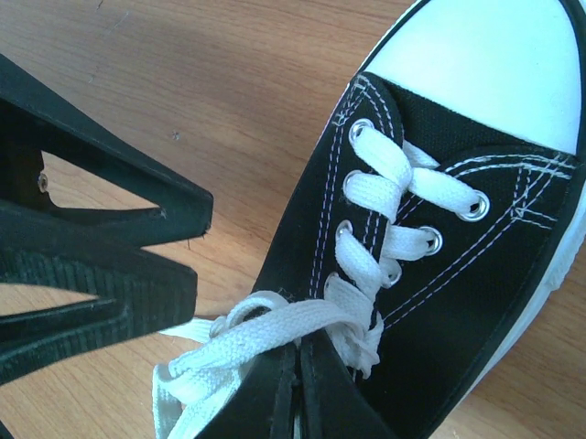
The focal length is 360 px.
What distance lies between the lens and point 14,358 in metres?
0.082

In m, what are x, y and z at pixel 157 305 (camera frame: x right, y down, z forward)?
(-0.033, 0.021, 0.087)

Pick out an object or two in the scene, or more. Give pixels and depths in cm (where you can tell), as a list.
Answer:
- sneaker (458, 274): 10.8 cm
- white laces (265, 329)

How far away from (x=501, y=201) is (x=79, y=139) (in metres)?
0.118

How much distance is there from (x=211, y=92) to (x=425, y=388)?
171 mm

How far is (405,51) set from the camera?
0.115 metres

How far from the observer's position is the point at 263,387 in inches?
2.45

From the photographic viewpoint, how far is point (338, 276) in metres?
0.106

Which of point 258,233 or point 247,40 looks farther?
point 247,40

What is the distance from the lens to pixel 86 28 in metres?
0.246

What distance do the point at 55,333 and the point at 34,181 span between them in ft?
0.168

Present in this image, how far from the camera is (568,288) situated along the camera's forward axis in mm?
120

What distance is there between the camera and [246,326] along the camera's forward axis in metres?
0.078

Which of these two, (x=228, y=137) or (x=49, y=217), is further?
(x=228, y=137)

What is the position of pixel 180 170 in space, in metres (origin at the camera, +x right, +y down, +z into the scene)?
(-0.061, -0.026, 0.194)

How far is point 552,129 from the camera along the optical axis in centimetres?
10.0

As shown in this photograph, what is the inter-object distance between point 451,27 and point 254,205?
0.107 metres

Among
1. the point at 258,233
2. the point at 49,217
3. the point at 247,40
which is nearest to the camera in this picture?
the point at 49,217
